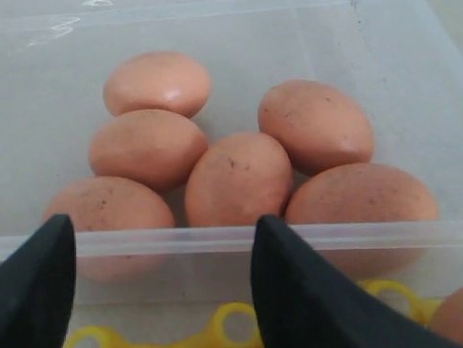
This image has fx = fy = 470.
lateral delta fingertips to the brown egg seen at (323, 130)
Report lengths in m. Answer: 0.068 to the right
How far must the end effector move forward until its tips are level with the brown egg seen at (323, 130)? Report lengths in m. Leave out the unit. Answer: 0.087
